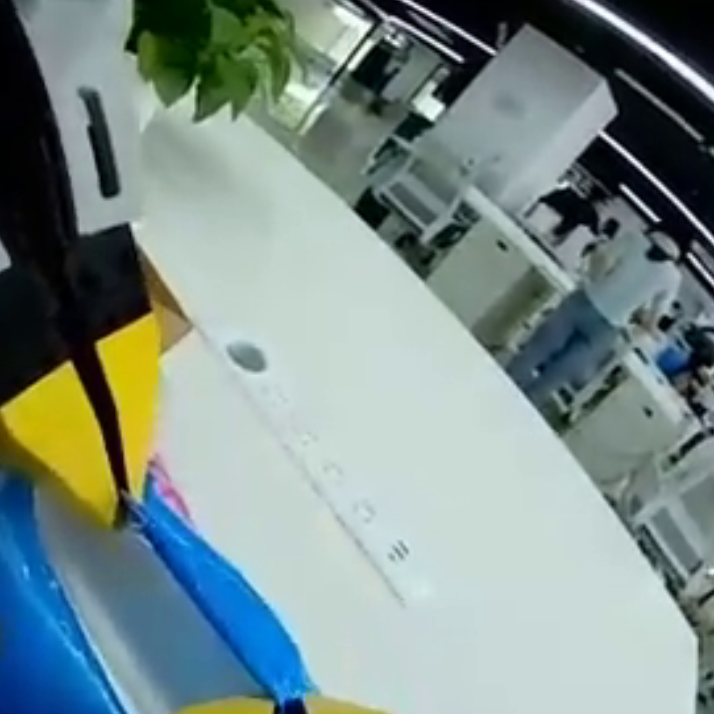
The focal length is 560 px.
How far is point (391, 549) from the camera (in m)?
0.427
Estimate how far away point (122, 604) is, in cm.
11.7
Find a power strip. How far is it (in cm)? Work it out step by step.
Position in the image: (259, 378)
Opposite edges: (227, 341), (429, 601)
Size in pixels = sqrt((429 - 227)^2 + (601 - 341)^2) = 329 px
Real size ≈ 27.7 cm
Distance = focal length * real size / size in pixels = 560 * 27.7 / 329 = 47.1 cm
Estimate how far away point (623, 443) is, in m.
2.560
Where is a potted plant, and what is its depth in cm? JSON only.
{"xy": [214, 40], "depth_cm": 50.2}
